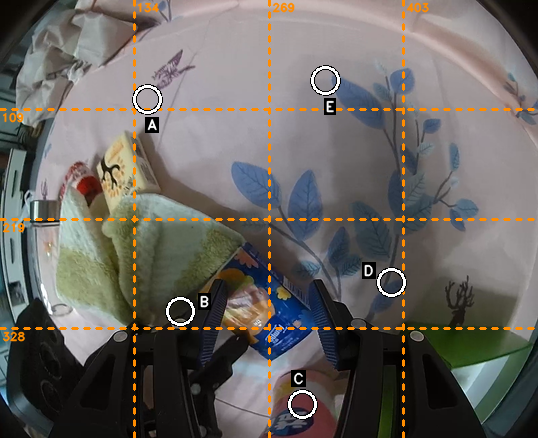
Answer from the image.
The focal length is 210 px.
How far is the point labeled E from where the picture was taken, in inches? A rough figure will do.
Approx. 5 inches
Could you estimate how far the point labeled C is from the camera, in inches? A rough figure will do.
Approx. 4 inches
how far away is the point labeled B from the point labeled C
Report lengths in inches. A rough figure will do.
Approx. 5 inches
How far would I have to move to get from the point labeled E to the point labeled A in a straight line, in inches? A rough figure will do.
Approx. 7 inches
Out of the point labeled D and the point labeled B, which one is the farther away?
The point labeled B
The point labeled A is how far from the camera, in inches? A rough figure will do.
Approx. 6 inches
